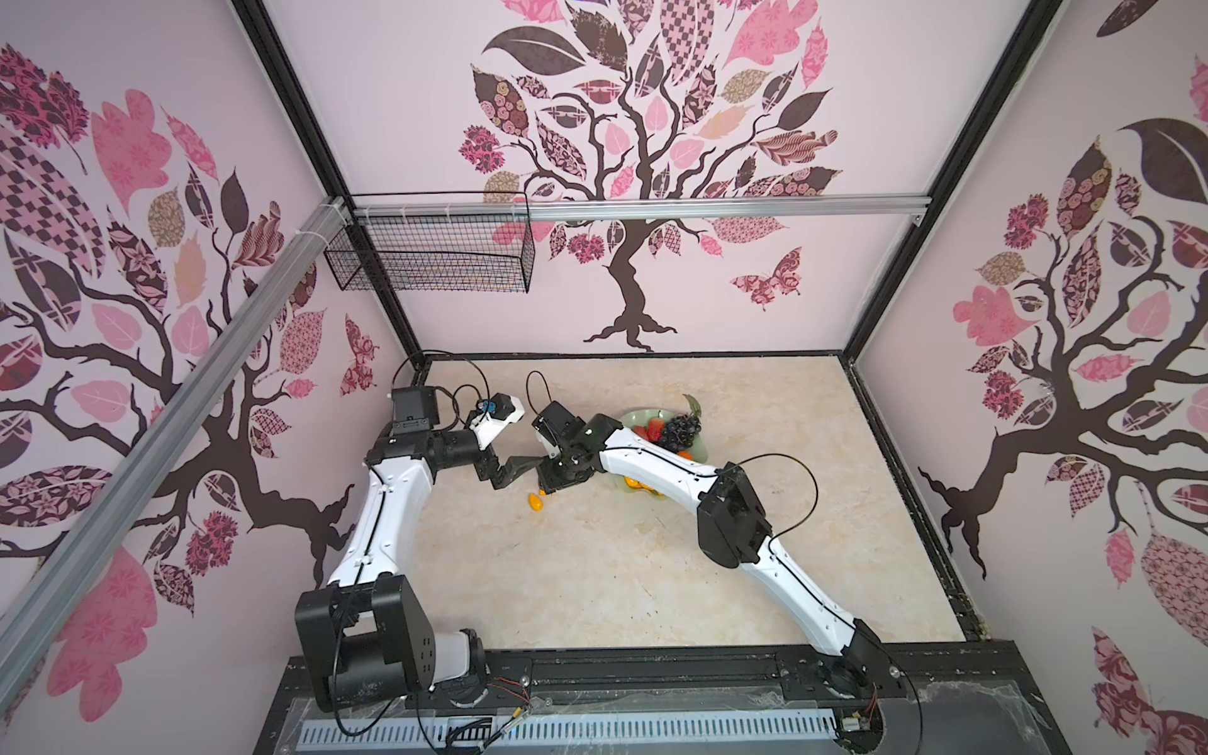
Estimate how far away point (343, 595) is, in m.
0.43
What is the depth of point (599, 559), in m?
0.89
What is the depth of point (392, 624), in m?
0.41
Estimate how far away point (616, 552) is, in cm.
90.0
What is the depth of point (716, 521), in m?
0.59
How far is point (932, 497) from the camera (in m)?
0.99
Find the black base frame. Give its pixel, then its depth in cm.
(952, 696), 74.3 cm
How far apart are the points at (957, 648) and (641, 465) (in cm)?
66.4
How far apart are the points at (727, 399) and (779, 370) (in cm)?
18.0
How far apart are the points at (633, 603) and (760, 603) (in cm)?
23.1
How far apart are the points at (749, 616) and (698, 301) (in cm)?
72.8
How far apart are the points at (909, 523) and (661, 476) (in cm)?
62.8
